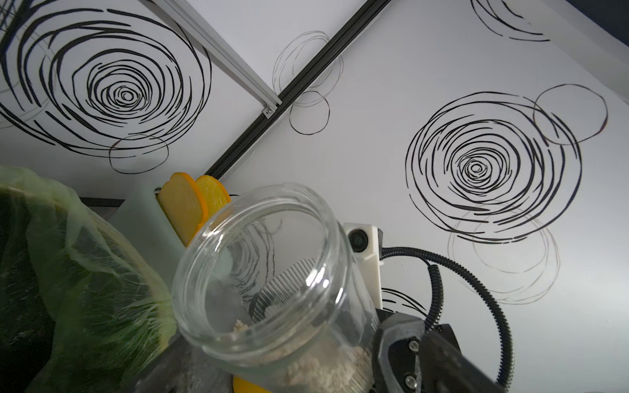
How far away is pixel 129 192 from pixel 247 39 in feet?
1.478

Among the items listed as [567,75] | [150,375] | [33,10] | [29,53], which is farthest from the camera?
[567,75]

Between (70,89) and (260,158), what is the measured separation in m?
0.414

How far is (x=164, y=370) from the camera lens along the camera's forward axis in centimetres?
7.2

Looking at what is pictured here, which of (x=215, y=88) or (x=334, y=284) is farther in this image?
(x=215, y=88)

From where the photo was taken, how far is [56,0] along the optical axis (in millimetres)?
295

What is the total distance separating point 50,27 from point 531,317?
3.055 ft

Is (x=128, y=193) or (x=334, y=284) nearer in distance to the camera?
(x=334, y=284)

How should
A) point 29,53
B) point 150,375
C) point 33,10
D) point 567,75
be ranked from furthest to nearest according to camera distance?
1. point 567,75
2. point 29,53
3. point 33,10
4. point 150,375

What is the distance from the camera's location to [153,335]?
19.0 centimetres

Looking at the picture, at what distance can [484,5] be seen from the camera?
57.8 cm

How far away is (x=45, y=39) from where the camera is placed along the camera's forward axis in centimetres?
31.4

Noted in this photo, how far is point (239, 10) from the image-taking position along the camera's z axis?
0.441 metres

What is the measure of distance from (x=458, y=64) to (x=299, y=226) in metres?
0.657

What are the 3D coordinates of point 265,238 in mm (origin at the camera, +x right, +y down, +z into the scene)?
(-23, 19, 113)

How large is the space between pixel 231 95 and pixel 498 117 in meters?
0.611

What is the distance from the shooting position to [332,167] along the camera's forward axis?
0.648 meters

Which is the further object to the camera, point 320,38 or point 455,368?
point 320,38

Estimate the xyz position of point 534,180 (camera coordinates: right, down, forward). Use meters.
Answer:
(0.461, -0.031, 0.523)

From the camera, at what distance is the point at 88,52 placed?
0.352 m

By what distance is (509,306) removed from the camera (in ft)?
1.703

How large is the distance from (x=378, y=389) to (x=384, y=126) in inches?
22.54

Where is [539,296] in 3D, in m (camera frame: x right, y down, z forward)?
(0.462, 0.193, 0.506)
